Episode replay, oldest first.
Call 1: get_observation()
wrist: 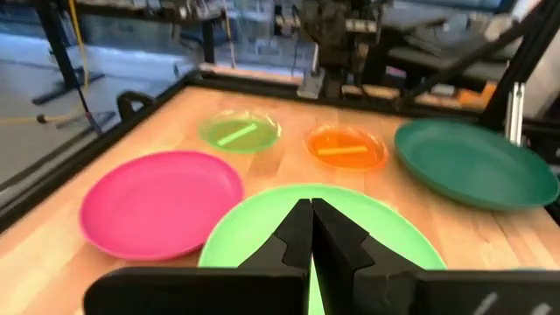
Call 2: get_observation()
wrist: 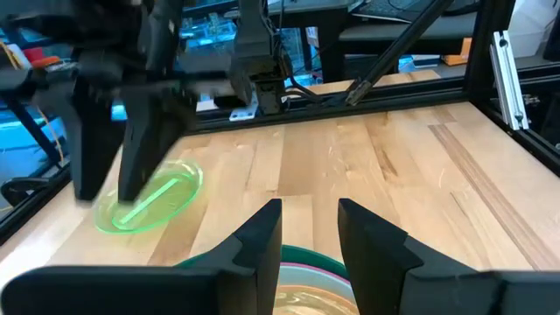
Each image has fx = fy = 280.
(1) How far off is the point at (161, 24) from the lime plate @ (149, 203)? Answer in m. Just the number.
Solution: 0.296
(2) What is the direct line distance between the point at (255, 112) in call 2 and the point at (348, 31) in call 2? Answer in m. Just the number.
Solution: 0.422
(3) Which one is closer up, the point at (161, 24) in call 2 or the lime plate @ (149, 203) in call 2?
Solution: point at (161, 24) in call 2
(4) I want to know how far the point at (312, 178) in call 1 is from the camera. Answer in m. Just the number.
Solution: 0.467
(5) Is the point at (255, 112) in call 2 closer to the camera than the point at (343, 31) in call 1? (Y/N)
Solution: N
